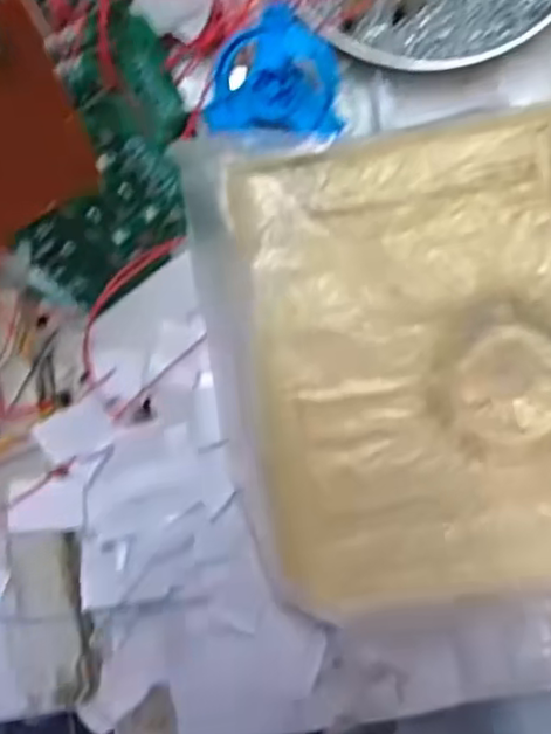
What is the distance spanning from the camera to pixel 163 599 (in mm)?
343

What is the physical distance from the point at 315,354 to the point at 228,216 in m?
0.062

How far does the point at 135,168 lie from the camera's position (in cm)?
30.4

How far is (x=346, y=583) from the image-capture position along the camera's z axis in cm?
31.6

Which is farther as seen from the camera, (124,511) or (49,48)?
(124,511)

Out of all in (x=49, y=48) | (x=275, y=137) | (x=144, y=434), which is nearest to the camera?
(x=49, y=48)

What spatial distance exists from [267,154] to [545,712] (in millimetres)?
299

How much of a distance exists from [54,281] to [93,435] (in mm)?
64

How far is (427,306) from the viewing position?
0.984ft

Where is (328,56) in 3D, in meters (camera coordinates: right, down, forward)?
(0.020, -0.120, 0.293)

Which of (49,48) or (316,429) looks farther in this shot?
(316,429)

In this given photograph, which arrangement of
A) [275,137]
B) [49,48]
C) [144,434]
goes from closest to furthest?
[49,48] → [275,137] → [144,434]

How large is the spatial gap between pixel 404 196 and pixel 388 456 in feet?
0.324

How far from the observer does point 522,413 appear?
1.025ft

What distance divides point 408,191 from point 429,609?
159 millimetres

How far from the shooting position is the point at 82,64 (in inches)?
11.04

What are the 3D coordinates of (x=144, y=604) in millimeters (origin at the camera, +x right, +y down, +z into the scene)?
(-53, 96, 344)

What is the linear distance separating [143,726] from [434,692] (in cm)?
12.2

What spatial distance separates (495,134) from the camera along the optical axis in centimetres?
28.8

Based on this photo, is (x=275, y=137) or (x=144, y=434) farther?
(x=144, y=434)

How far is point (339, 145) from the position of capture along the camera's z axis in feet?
0.972

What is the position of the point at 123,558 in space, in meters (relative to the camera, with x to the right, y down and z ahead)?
(-0.061, 0.076, 0.338)

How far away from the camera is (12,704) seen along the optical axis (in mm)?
338
